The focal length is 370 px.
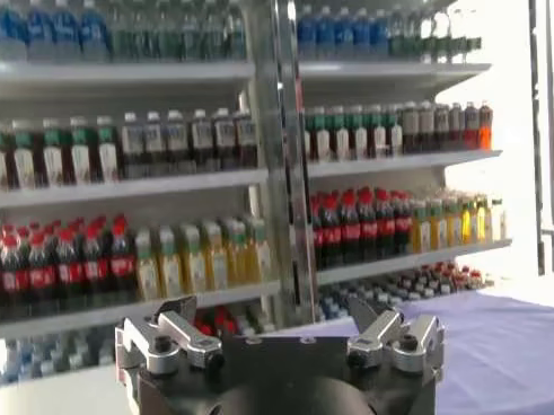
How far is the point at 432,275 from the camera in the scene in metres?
1.54

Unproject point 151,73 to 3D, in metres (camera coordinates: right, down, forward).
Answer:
(-0.373, -0.396, 1.083)

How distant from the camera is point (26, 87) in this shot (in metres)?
1.06

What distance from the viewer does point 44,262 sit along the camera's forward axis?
97.1cm

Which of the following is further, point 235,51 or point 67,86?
point 235,51

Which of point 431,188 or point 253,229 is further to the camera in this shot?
point 431,188

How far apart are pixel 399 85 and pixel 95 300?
1379 millimetres

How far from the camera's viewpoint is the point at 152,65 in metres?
1.08

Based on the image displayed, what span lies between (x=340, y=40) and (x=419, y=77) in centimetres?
35.4

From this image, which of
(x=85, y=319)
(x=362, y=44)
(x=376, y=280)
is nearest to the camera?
(x=85, y=319)

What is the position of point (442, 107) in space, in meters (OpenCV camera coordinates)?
(0.620, -0.374, 1.447)

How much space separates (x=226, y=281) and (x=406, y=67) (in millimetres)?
988

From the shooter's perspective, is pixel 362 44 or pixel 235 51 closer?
pixel 235 51

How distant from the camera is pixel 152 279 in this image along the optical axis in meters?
1.07

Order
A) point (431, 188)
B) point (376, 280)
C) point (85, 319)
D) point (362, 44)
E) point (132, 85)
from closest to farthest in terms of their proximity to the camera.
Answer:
point (85, 319)
point (132, 85)
point (362, 44)
point (376, 280)
point (431, 188)

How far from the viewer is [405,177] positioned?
69.09 inches

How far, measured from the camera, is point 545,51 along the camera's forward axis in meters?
2.38

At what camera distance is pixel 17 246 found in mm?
984

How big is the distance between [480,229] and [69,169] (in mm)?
1445

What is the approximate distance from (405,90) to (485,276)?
84.5 centimetres

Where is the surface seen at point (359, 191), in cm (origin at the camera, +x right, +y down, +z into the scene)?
(32.1, -6.4, 149.6)

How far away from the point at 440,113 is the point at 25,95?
145.4 cm

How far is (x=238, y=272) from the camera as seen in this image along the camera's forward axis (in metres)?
1.17
